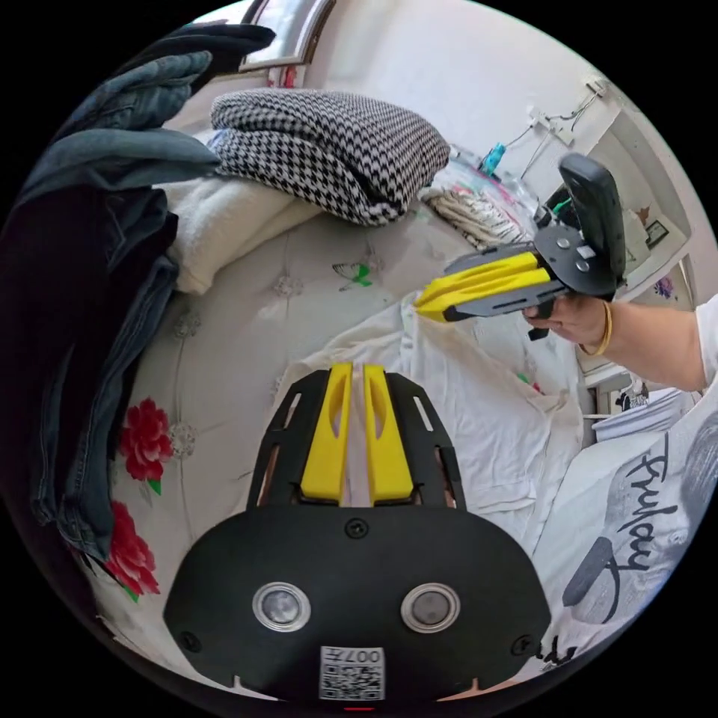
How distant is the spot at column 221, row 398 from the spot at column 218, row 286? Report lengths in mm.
The spot at column 221, row 398 lies at a distance from the spot at column 218, row 286 of about 126 millimeters.

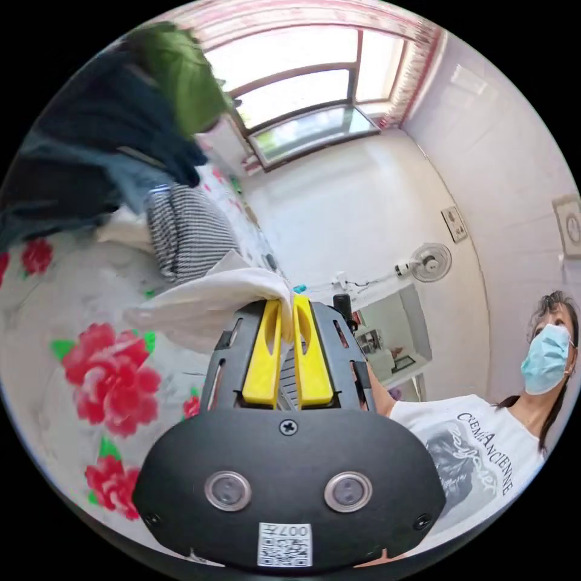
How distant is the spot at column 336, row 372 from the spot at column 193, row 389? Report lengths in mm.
The spot at column 336, row 372 lies at a distance from the spot at column 193, row 389 of about 386 millimeters.

